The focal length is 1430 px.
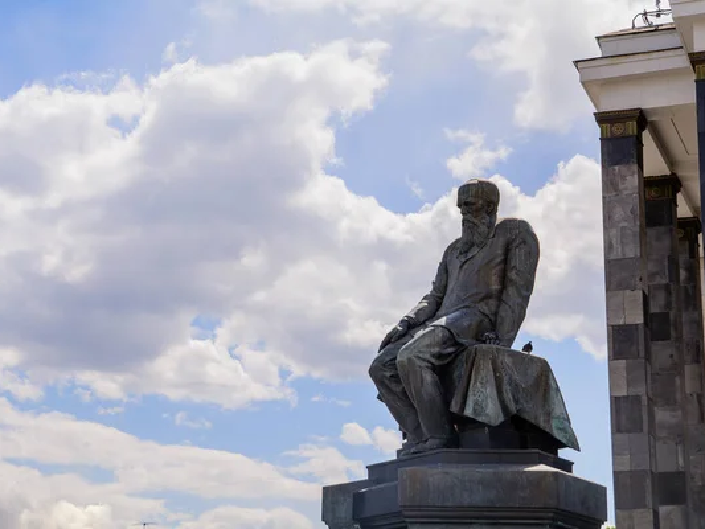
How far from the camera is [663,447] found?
33.7m

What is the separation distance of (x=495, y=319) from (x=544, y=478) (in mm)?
1762

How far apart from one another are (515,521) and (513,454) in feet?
1.93

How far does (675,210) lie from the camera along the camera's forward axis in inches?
1453

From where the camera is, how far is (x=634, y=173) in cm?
3270

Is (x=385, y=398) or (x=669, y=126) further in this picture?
(x=669, y=126)

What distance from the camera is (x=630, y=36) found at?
110ft

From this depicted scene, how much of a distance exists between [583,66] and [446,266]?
21.5 meters

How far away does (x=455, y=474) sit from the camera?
35.5 ft

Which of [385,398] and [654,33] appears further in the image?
[654,33]

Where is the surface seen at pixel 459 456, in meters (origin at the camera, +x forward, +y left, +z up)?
(11.11, -0.83, -1.50)

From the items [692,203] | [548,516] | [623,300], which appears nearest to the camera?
[548,516]

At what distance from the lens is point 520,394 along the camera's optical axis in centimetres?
1133

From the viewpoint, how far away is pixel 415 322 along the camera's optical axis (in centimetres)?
1248

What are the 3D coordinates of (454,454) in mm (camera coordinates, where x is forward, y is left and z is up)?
(11115, -794, -1479)

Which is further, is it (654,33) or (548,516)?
(654,33)

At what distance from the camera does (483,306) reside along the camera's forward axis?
1214 cm

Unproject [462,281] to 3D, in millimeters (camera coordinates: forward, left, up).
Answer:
(12380, -953, -143)

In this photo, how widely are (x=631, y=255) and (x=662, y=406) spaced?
4564 millimetres

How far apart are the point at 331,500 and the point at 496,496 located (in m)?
1.73

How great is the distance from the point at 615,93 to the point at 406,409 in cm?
2290

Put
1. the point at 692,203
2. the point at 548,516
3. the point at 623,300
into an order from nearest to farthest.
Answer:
the point at 548,516 < the point at 623,300 < the point at 692,203

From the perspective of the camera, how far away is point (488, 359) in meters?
11.4
